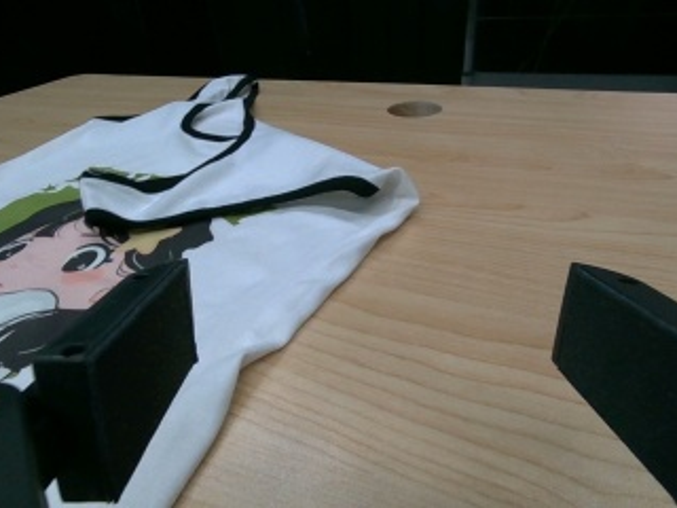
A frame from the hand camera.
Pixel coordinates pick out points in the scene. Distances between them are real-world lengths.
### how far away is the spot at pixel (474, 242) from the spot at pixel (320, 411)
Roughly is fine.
My estimate is 12 centimetres.

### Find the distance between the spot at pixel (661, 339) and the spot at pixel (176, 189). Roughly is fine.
Best guess: 27 centimetres.

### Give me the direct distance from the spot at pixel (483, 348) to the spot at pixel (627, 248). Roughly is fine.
It's about 10 centimetres.

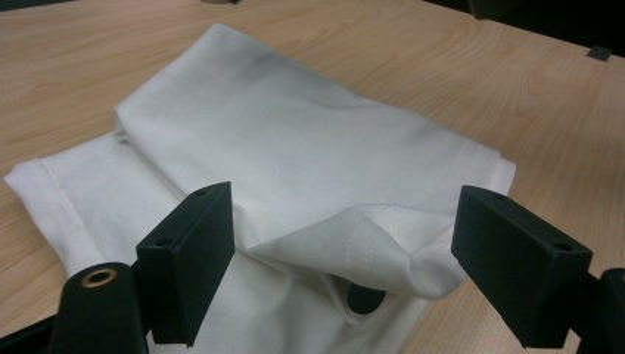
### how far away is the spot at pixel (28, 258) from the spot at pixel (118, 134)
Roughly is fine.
My estimate is 7 centimetres.

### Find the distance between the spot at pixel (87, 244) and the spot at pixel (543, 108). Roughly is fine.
Best guess: 33 centimetres.

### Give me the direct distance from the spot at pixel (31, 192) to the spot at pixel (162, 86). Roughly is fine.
It's about 8 centimetres.

